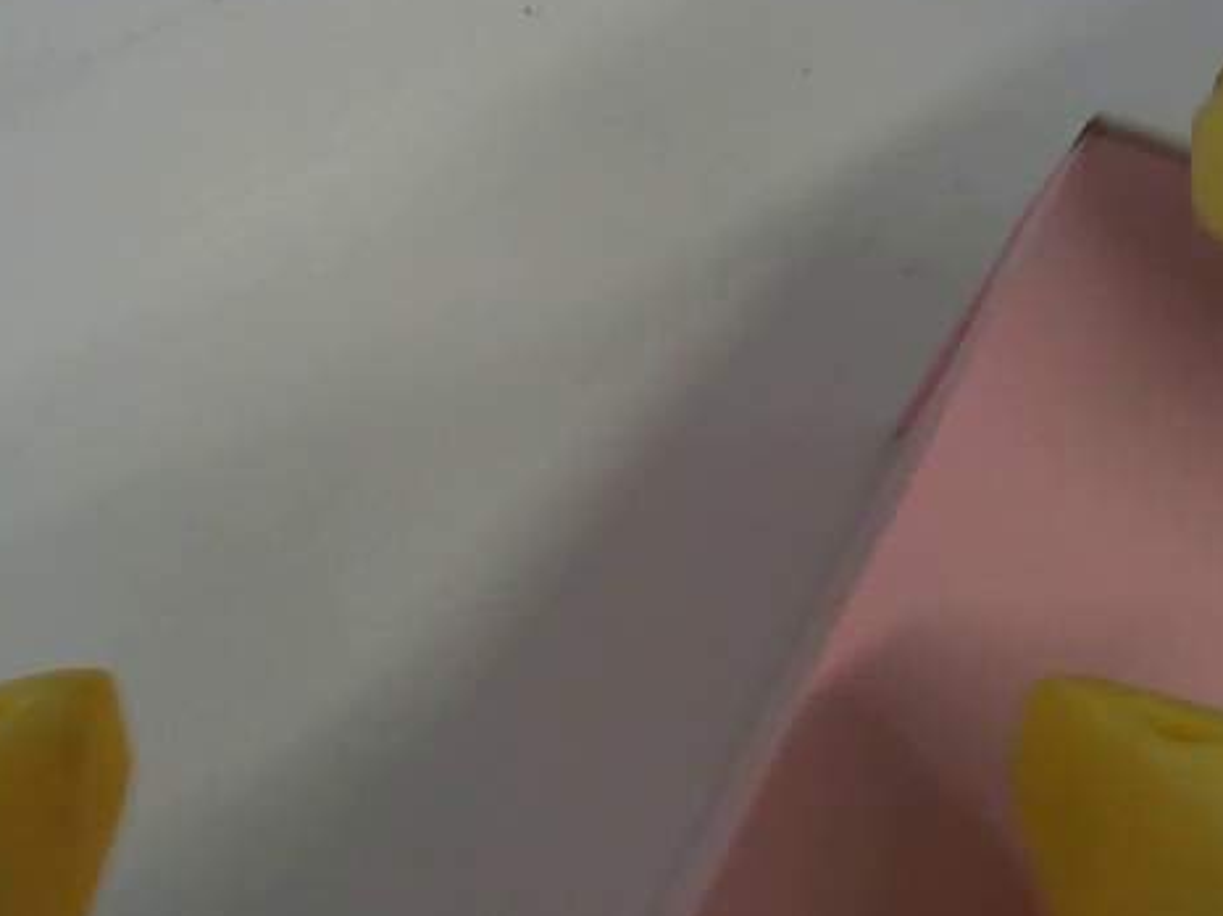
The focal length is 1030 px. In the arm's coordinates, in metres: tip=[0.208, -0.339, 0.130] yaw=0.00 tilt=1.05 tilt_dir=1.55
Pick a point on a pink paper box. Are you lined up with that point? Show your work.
Pink paper box: pixel (1129, 340)
Going straight down, the gripper lands at: (554, 881)
Offset right in the picture ≈ 0.070 m
Offset up in the picture ≈ 0.049 m
Picture right, in the arm's axes = (cos(yaw), sin(yaw)) = (cos(0.00), sin(0.00)) = (1.000, 0.000)
Picture up, in the arm's axes = (-sin(yaw), cos(yaw)) = (0.000, 1.000)
Move = offset right × picture right + offset up × picture up = 0.070 × (1.000, 0.000) + 0.049 × (0.000, 1.000) = (0.070, 0.049) m
Target = tip + move = (0.208, -0.339) + (0.070, 0.049) = (0.278, -0.290) m
Distance to move = √(0.070² + 0.049²) = 0.085 m
Lined up (within 0.02 m)? 0.085 ≥ 0.02, so no
